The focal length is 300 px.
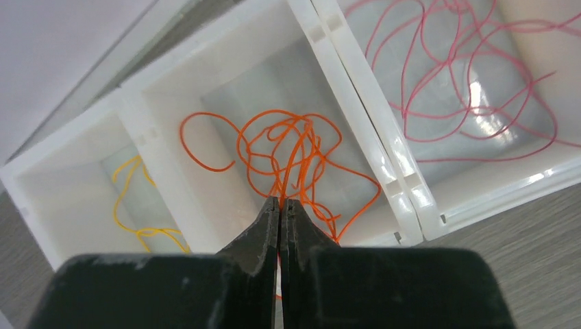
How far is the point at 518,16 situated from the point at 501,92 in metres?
0.046

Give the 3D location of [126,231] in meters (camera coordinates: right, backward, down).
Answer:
(-0.148, -0.266, 0.060)

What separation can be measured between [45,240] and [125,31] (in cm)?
18.1

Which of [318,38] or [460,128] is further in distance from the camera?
[460,128]

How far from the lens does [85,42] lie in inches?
9.95

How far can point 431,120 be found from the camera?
20.9 centimetres

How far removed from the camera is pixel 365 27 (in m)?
0.205

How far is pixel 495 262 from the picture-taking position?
0.733ft

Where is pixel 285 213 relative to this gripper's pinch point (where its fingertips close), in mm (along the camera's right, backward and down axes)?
(1, 35, 0)

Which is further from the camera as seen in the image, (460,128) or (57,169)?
(57,169)

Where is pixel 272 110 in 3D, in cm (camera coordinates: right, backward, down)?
(-1.4, -23.0, -4.3)

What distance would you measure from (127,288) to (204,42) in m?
0.152

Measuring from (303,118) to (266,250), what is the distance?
0.519 ft

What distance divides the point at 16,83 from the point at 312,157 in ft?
0.832

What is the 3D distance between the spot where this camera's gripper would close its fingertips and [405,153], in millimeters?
64

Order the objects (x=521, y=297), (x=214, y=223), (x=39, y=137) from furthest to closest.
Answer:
(x=39, y=137), (x=521, y=297), (x=214, y=223)

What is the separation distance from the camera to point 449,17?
0.195m

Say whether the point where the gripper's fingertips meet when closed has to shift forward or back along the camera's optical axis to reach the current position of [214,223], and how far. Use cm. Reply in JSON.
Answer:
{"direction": "forward", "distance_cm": 3.8}

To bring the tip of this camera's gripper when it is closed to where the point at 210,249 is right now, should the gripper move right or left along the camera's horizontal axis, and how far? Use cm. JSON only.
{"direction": "left", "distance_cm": 4.5}

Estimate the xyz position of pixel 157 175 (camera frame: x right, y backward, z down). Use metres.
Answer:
(-0.079, -0.176, 0.006)

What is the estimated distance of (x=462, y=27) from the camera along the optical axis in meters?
0.194

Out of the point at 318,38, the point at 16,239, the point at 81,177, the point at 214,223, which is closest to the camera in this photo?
the point at 318,38

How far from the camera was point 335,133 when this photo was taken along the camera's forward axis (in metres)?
0.223

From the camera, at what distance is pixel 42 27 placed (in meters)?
0.216

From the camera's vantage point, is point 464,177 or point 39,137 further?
point 39,137

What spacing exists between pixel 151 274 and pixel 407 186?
5.35 inches

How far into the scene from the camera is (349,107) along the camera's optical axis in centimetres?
14.6
